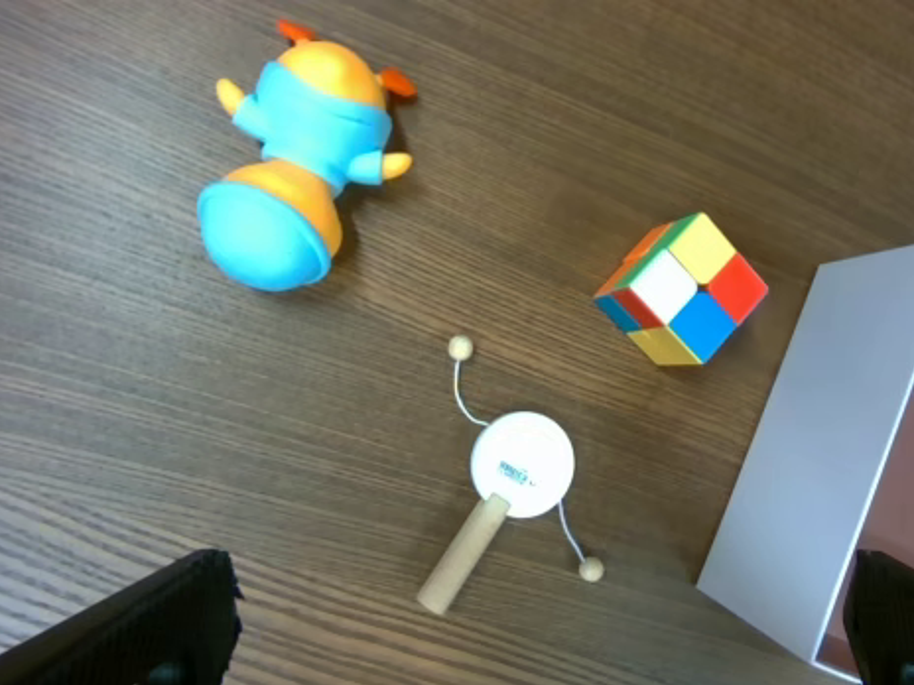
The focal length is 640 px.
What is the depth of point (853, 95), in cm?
36.7
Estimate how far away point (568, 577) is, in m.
0.32
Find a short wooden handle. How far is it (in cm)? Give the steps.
Position in the image: (479, 528)
Edges: (428, 608), (500, 496)
Size in the image = √((500 - 428)² + (608 - 496)²) = 133 px
Real size ≈ 5.8 cm
Depth = focal length × real size / size in the image = 640 × 5.8 / 133 = 27.9 cm
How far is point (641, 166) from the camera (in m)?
0.33
